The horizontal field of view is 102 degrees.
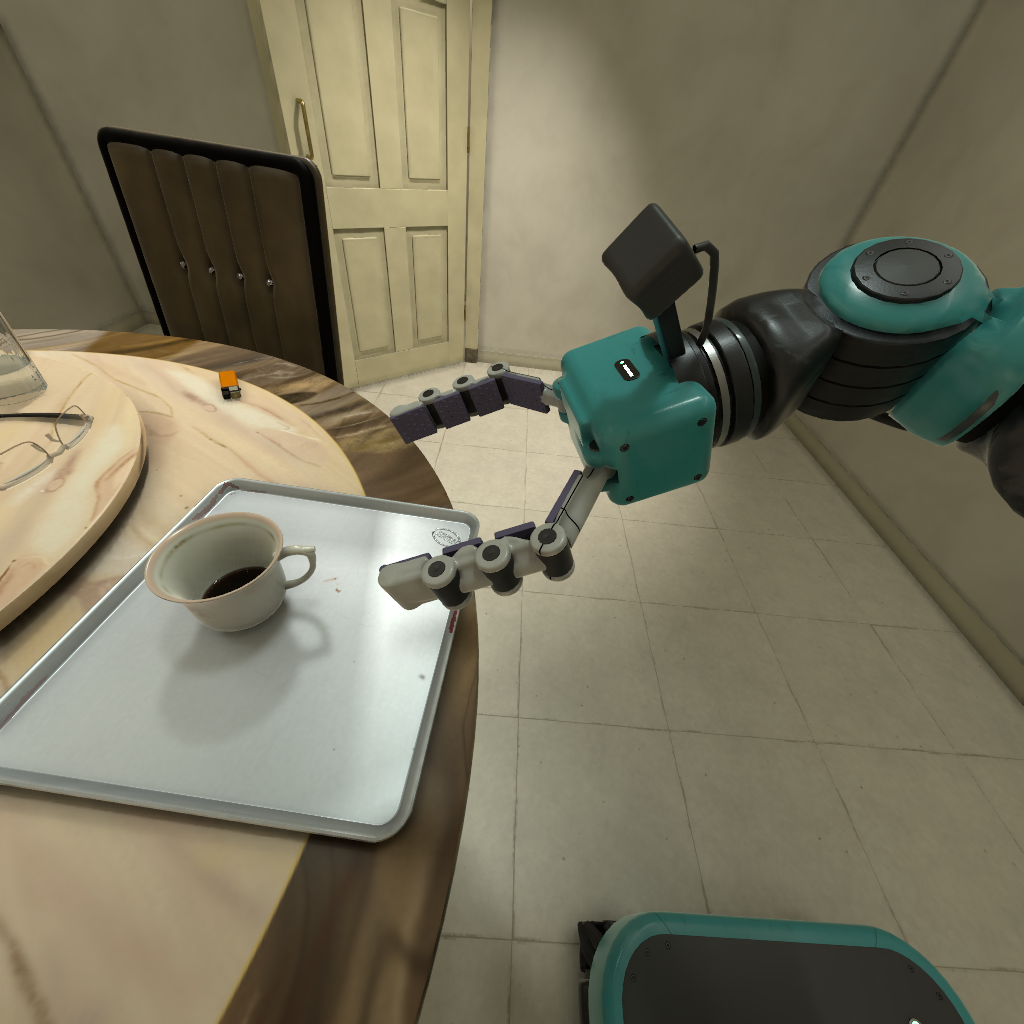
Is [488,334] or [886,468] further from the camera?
[488,334]

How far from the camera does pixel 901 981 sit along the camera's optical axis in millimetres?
614

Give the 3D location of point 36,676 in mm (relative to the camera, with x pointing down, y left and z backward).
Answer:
(126, 366, -314)

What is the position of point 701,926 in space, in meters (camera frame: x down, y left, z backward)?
(0.647, -0.296, -0.637)

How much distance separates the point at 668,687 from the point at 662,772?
0.740 feet

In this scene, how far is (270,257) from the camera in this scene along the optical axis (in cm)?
75.4

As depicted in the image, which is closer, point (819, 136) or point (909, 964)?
point (909, 964)

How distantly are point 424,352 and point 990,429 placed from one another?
8.069 feet

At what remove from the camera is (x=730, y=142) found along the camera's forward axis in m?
1.861

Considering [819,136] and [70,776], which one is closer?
[70,776]

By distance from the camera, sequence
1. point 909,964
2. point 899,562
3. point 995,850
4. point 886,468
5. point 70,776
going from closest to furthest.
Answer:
1. point 70,776
2. point 909,964
3. point 995,850
4. point 899,562
5. point 886,468

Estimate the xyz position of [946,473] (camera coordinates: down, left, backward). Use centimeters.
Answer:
(-14.3, -161.4, -151.5)

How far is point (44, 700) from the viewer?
309mm

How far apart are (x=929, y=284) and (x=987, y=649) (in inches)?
74.28

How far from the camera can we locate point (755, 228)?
2076mm

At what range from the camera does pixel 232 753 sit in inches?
11.66

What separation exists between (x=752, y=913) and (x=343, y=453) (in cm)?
118.5

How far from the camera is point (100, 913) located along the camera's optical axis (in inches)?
9.25

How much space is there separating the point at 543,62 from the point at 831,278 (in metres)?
2.355

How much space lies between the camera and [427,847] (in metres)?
0.271

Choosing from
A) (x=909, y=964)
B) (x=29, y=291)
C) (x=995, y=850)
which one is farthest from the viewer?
(x=29, y=291)

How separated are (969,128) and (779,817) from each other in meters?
2.526

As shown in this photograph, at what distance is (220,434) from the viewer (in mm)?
569
